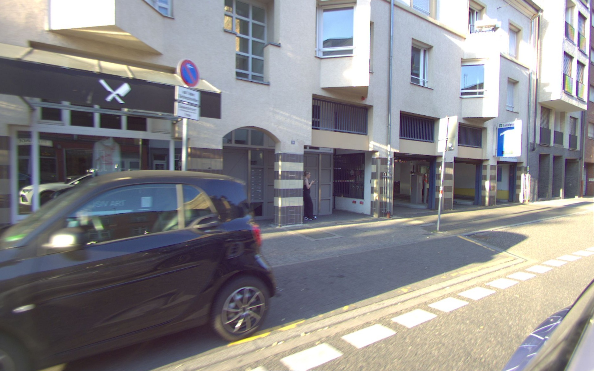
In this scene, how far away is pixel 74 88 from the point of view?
495 centimetres

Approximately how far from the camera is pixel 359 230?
8302 mm

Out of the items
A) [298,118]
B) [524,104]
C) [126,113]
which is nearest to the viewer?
[126,113]

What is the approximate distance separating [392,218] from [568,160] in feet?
71.0

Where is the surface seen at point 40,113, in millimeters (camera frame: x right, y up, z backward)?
(-4900, 1280, -5962)

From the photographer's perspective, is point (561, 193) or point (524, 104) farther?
point (561, 193)

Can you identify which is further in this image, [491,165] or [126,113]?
[491,165]

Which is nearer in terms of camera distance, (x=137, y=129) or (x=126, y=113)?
(x=126, y=113)

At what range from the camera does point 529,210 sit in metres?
13.5

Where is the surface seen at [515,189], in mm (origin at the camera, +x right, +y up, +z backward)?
(12872, -405, -17752)

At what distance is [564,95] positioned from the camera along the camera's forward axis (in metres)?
17.5

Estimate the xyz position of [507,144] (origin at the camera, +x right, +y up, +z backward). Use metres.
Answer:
(10.34, 1.73, -14.82)

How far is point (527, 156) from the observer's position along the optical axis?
683 inches

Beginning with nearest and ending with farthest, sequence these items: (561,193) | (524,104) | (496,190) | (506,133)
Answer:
(506,133)
(524,104)
(496,190)
(561,193)

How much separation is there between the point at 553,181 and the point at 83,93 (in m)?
24.8

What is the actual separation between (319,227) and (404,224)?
278 cm

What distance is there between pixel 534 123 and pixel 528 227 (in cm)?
1169

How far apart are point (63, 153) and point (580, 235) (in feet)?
53.7

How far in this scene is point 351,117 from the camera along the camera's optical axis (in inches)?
484

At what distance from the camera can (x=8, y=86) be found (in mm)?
4489

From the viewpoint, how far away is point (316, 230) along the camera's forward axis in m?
8.38

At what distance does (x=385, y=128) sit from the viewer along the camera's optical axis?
10882 millimetres

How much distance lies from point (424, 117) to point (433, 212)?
147 inches
